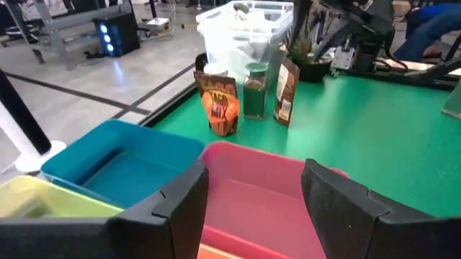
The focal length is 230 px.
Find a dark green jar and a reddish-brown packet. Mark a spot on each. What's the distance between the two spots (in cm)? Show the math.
Dark green jar: at (255, 83), depth ~ 43.6 cm
Reddish-brown packet: at (217, 86), depth ~ 39.7 cm
Offset in the image plane ~ 7.0 cm
Depth offset = 43.6 - 39.7 = 3.9 cm
Straight-line distance = sqrt(offset in the image plane**2 + depth offset**2) = sqrt(7.0**2 + 3.9**2) = 8.0 cm
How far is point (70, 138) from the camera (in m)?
1.768
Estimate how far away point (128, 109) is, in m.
2.080
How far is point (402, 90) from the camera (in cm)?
57.3
